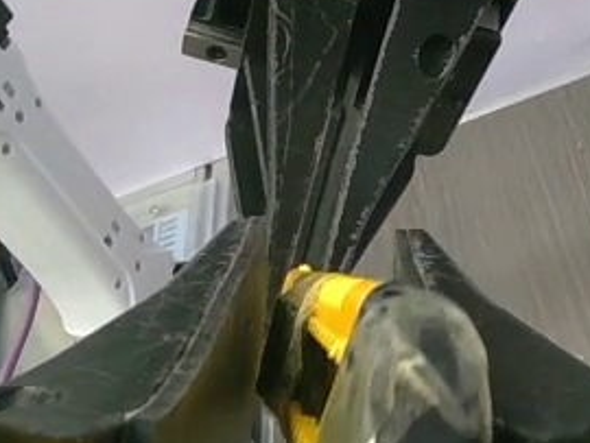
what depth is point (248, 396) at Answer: 12 cm
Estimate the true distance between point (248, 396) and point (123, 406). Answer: 5 cm
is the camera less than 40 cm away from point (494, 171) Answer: no
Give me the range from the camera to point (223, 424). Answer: 10 cm
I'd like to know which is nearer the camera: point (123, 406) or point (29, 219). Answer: point (123, 406)
